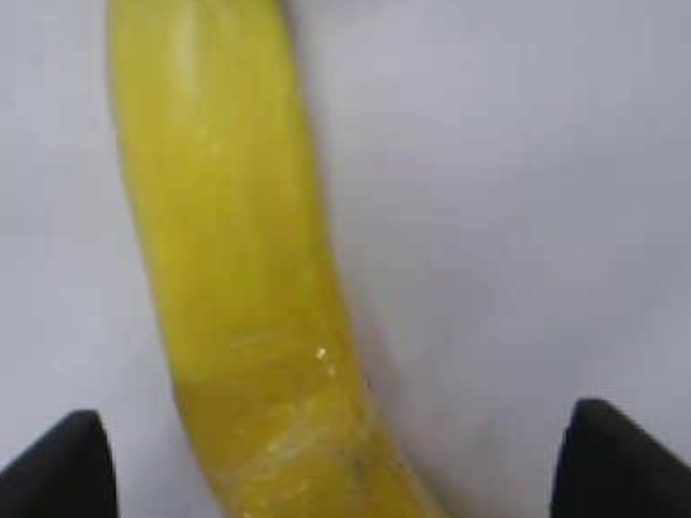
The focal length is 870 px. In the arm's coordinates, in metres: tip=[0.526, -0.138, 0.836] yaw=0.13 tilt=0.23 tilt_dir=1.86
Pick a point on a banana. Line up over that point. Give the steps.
Banana: at (275, 386)
Spot straight below the gripper: (341, 443)
Offset right in the image ≈ -0.010 m
Offset up in the image ≈ 0.009 m
Image right, in the arm's axes = (cos(yaw), sin(yaw)) = (cos(0.13), sin(0.13)) = (0.992, 0.130)
Image up, in the arm's axes = (-sin(yaw), cos(yaw)) = (-0.130, 0.992)
Move = offset right · image right + offset up · image up = -0.010 · (0.992, 0.130) + 0.009 · (-0.130, 0.992) = (-0.011, 0.008) m
New position = tip + move = (0.526, -0.138) + (-0.011, 0.008) = (0.515, -0.130) m
Distance to move = √((-0.011)² + 0.008²) = 0.014 m
Lined up before the move (within 0.02 m)? 0.014 < 0.02, so yes
